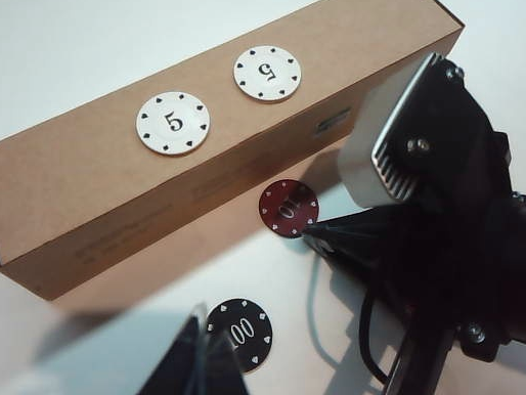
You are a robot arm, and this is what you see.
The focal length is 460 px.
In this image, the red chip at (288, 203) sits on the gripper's right.
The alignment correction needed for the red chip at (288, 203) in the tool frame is 3.3cm to the right and 9.5cm down.
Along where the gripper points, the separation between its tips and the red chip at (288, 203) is 18.1cm.
